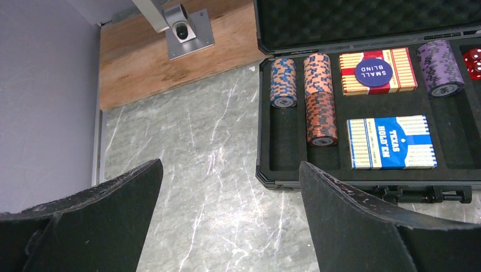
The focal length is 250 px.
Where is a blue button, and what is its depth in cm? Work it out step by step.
Pixel: (373, 72)
Opposite edges: (355, 72), (392, 72)
Apparent size = 392 − 355 = 37 px
Actual size ≈ 4.8 cm
Distance from the camera = focal length × actual size / apparent size = 250 × 4.8 / 37 = 32.4 cm
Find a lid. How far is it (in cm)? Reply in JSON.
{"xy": [299, 24], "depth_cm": 38.8}
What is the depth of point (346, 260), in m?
0.084
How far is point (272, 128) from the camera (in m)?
0.369
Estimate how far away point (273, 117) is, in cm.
37.7
